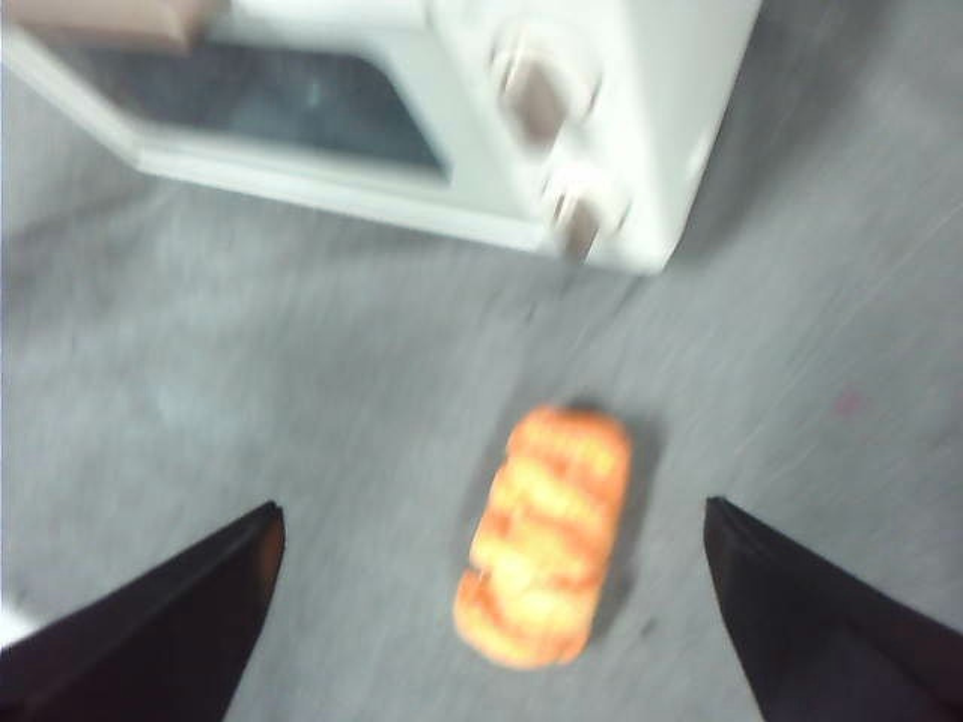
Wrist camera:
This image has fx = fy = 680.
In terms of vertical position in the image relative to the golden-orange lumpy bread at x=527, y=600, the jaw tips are further up.
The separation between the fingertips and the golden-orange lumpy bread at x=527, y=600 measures 0.166 m.
